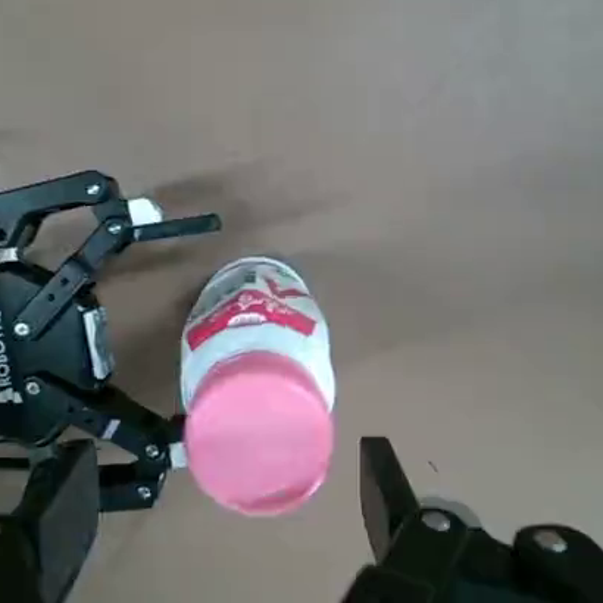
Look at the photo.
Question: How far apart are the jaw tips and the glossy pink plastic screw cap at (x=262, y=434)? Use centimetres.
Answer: 1.6

